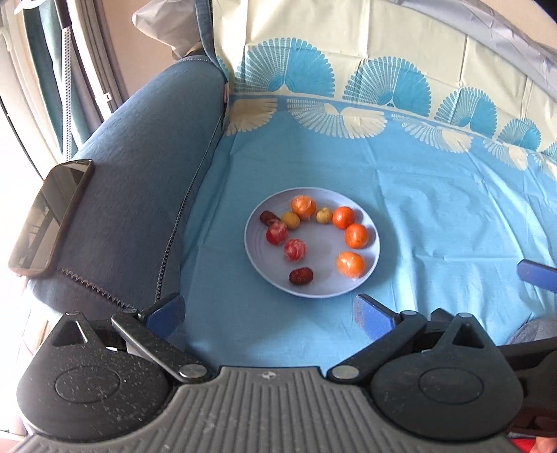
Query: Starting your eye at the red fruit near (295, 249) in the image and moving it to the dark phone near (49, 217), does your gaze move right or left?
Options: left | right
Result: left
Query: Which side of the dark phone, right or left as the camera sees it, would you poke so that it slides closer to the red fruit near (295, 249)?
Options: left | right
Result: left
